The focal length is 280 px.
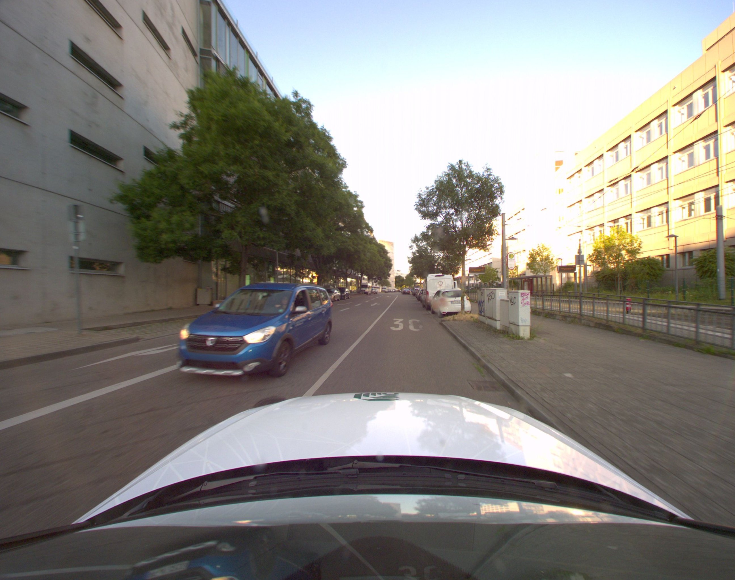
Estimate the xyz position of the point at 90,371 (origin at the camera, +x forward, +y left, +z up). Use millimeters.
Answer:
(5143, 5274, -1544)

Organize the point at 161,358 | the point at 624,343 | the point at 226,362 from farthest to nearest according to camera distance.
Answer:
the point at 624,343 → the point at 161,358 → the point at 226,362

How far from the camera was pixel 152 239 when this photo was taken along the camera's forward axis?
31.1ft

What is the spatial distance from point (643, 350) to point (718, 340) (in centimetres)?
217

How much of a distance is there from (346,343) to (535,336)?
225 inches

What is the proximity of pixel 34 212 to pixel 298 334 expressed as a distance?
388 inches

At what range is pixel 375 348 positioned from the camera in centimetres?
738

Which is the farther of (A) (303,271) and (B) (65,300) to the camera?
(A) (303,271)

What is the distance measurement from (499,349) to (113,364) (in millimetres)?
8508

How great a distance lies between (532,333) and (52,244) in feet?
50.0

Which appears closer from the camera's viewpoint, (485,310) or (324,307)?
(324,307)

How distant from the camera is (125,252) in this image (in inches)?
456

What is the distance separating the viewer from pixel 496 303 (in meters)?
9.54

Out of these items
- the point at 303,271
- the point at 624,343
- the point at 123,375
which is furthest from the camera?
the point at 303,271

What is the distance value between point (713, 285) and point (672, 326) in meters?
16.9

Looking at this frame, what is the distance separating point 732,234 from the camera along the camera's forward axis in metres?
22.4

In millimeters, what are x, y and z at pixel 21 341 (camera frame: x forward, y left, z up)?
(6659, 8511, -1279)

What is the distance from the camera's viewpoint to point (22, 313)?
812 cm

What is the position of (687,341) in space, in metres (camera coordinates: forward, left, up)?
(6.41, -7.34, -1.24)

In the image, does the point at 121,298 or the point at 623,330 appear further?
the point at 121,298

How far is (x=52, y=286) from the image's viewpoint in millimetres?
8904

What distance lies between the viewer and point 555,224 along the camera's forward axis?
45150mm

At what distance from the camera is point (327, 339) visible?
7.71 m
